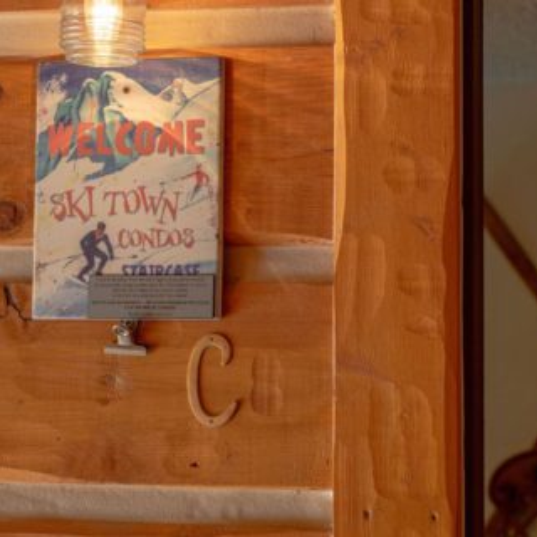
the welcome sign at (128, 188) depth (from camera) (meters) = 2.27
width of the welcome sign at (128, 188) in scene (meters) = 0.27
